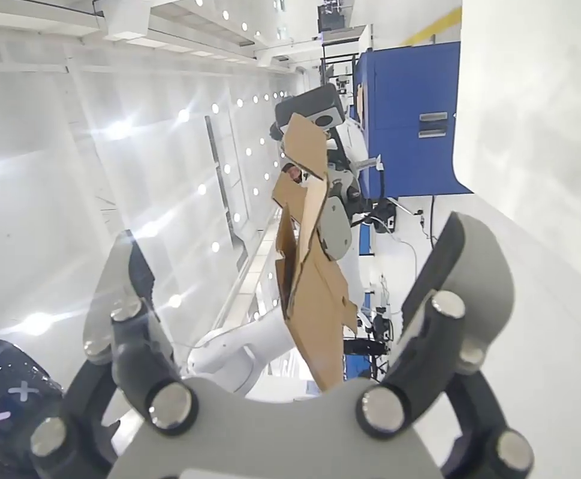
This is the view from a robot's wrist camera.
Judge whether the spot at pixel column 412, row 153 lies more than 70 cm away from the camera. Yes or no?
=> yes
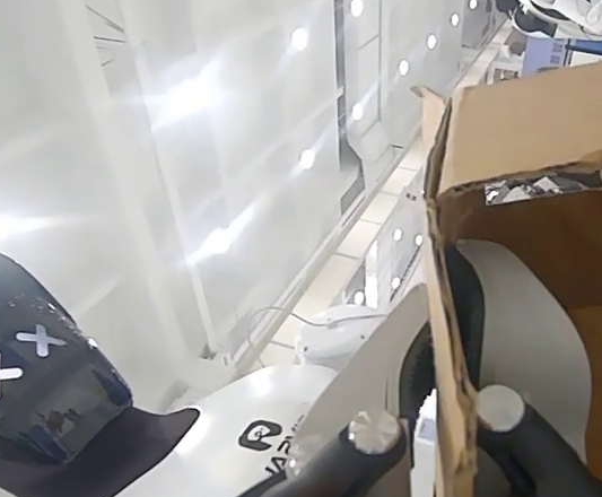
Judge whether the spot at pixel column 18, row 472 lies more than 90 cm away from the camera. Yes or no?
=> no
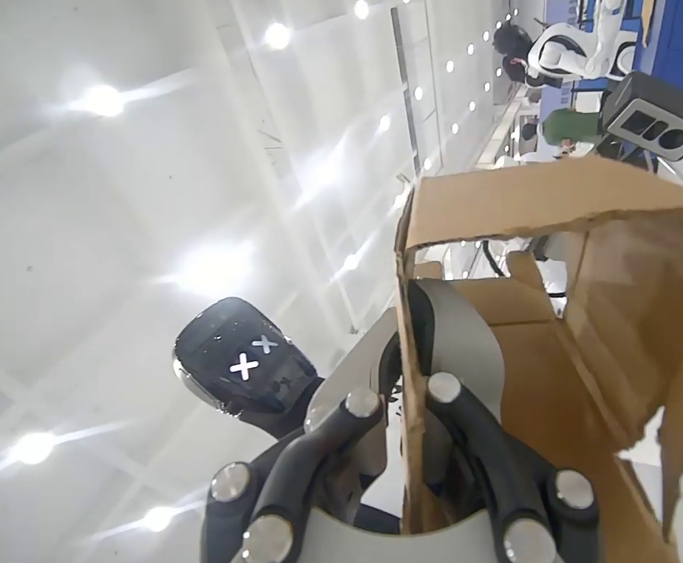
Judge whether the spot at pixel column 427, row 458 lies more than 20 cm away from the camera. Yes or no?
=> no
